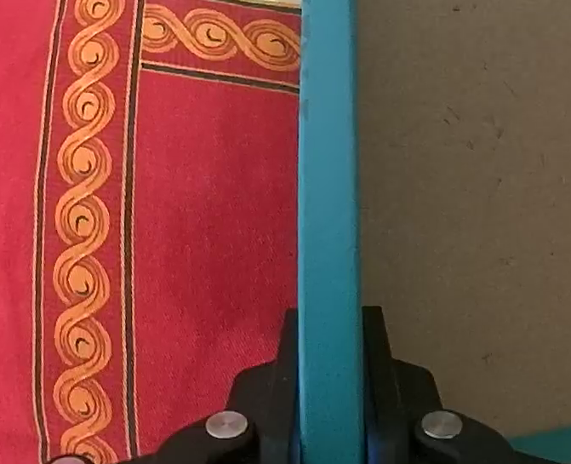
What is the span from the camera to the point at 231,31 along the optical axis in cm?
14.8

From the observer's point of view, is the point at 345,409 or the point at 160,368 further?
the point at 160,368

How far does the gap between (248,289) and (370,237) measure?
35mm

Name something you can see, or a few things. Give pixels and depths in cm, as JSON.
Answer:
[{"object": "teal box", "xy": [329, 127], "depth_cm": 8.8}]

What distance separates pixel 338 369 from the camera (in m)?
0.083

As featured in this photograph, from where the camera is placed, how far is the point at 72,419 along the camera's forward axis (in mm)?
136

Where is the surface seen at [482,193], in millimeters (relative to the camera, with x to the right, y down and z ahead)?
(55, -10, 138)

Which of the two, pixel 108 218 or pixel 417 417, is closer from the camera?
pixel 417 417

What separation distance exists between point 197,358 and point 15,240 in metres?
0.065

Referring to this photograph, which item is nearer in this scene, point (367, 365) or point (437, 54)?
point (367, 365)

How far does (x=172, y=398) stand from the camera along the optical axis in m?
0.136

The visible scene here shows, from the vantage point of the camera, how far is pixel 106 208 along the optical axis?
0.143 meters

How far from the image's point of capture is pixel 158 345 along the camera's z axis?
13.8 cm

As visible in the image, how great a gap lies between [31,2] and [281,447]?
161 millimetres

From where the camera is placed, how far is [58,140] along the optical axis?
5.74 inches

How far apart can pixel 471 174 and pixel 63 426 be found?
0.454ft

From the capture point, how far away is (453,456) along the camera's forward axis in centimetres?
6.9

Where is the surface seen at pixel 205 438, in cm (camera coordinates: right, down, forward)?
(-1.3, 3.2, 7.6)
